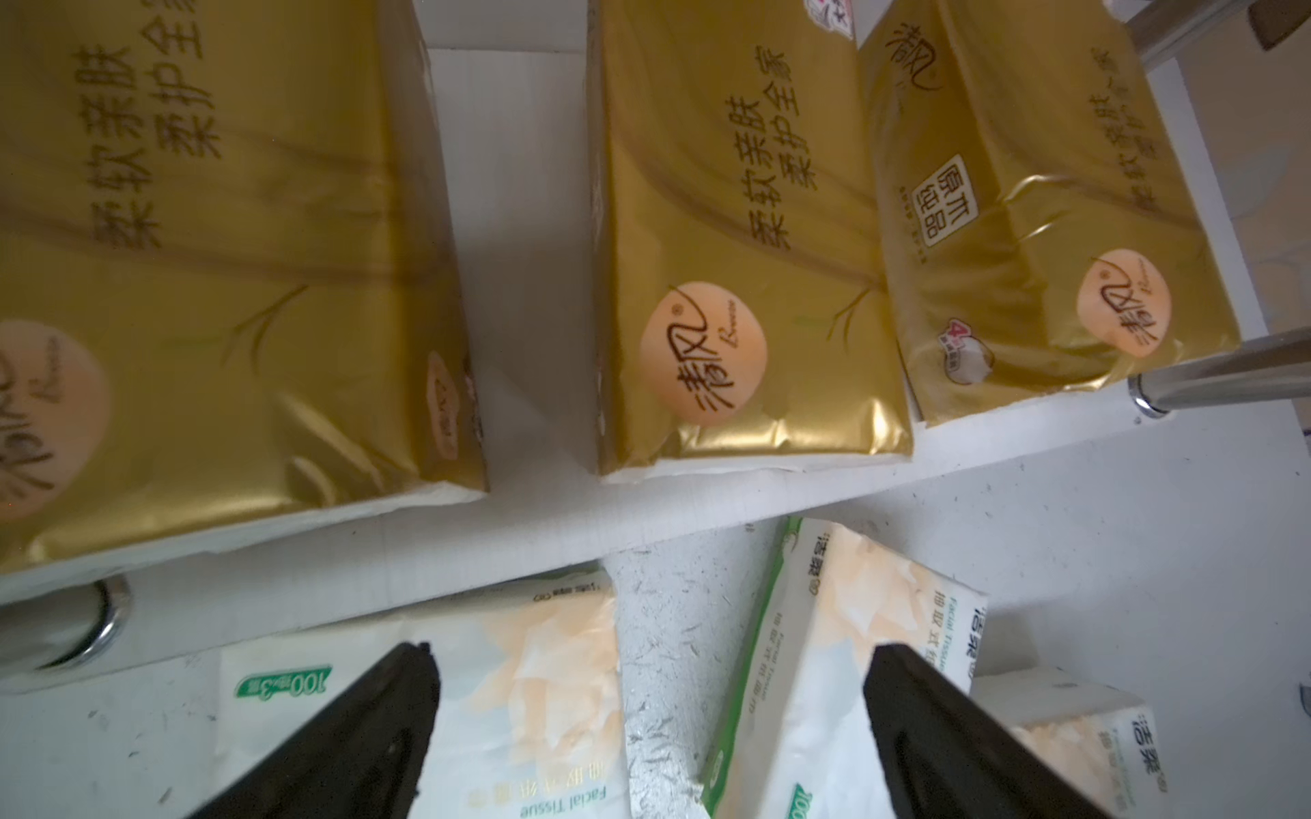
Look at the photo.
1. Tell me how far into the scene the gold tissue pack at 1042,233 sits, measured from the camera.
approximately 14.8 cm
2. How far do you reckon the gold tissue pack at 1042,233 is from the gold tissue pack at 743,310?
approximately 11.5 cm
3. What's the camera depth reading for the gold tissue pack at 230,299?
approximately 8.5 cm
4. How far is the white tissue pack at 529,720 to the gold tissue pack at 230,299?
approximately 14.9 cm
